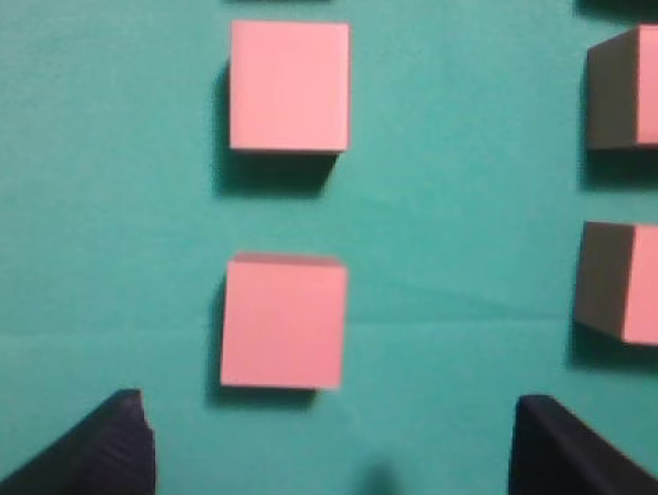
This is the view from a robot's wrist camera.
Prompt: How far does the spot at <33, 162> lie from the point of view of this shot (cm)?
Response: 18.9 cm

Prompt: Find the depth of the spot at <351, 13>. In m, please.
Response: 0.191 m

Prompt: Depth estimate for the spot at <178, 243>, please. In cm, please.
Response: 19.2 cm

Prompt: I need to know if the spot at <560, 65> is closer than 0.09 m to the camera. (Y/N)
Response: N

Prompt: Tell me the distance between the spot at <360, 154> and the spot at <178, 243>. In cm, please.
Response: 5.8 cm

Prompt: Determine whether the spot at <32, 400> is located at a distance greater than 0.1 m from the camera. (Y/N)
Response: Y

